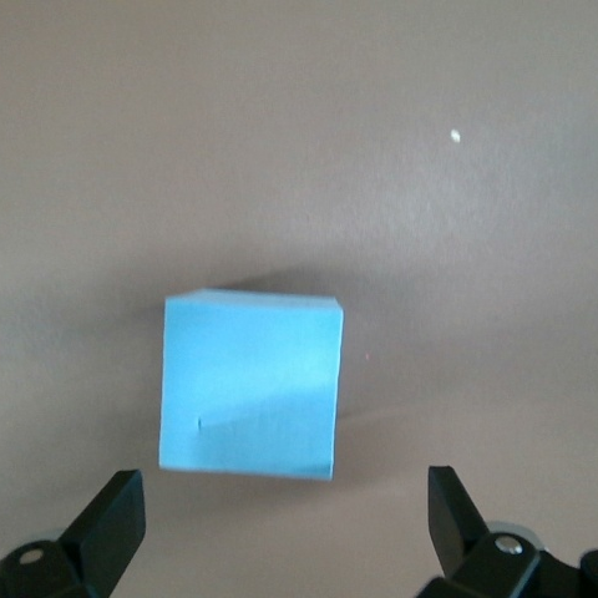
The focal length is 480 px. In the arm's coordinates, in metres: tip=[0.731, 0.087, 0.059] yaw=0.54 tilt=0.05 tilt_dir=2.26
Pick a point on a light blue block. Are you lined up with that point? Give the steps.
Light blue block: at (249, 358)
Where the gripper would land: (287, 464)
Error right in the picture ≈ -0.013 m
Error up in the picture ≈ 0.038 m
Picture right, in the arm's axes = (cos(yaw), sin(yaw)) = (cos(0.54), sin(0.54)) = (0.858, 0.514)
Picture up, in the arm's axes = (-sin(yaw), cos(yaw)) = (-0.514, 0.858)
Move = error right × picture right + error up × picture up = -0.013 × (0.858, 0.514) + 0.038 × (-0.514, 0.858) = (-0.031, 0.026) m
Target = tip + move = (0.731, 0.087) + (-0.031, 0.026) = (0.700, 0.113) m
Length of the move = √((-0.031)² + 0.026²) = 0.040 m
Lined up (within 0.02 m)? 0.040 ≥ 0.02, so no
